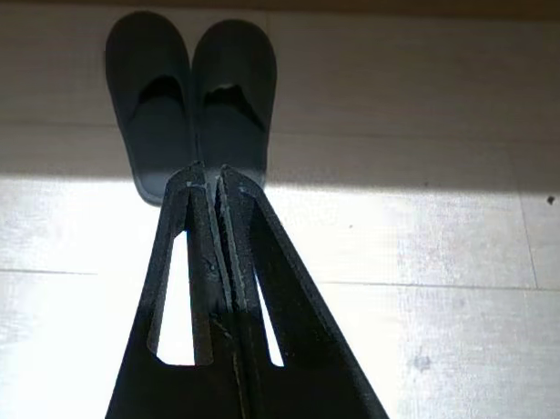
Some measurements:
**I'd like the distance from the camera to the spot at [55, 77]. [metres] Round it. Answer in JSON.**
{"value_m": 0.74}

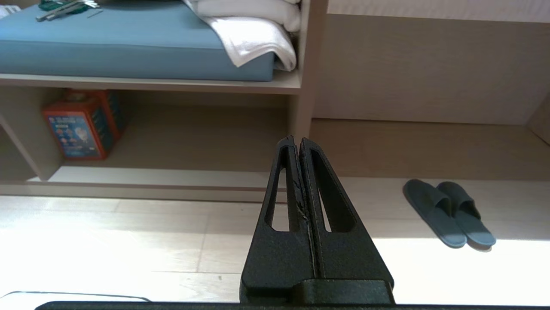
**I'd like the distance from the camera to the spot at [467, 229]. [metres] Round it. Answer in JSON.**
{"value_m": 0.87}

